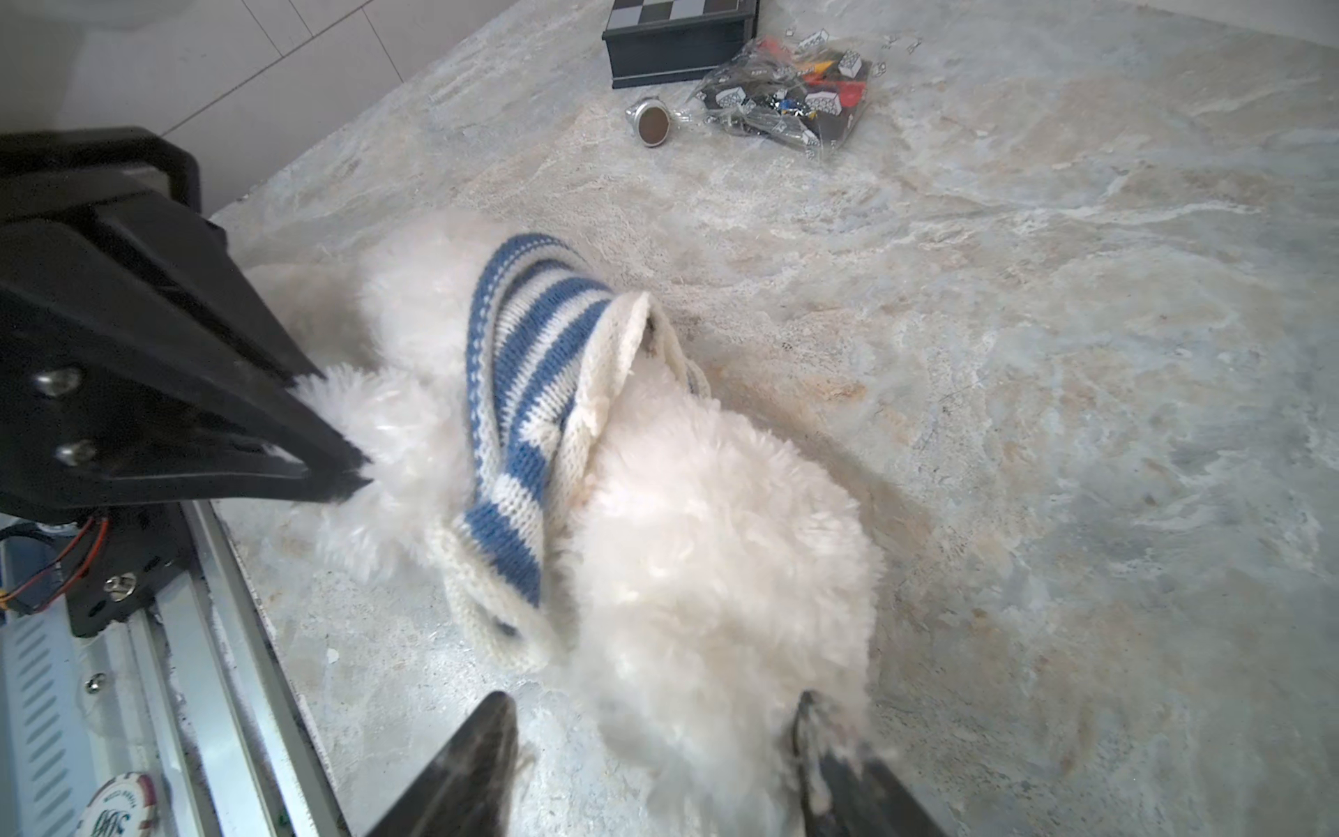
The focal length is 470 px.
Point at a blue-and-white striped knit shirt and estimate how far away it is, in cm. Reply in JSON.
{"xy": [537, 309], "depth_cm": 14.4}
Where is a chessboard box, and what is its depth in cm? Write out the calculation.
Pixel: (667, 39)
Edges: (605, 44), (743, 44)
Size in the image = 743 − 605 = 138 px
True size ≈ 11.6 cm
Distance = focal length × true size / size in the image = 470 × 11.6 / 138 = 39.5 cm
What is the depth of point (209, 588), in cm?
29.0
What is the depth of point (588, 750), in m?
0.213
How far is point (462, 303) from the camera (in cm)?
14.6
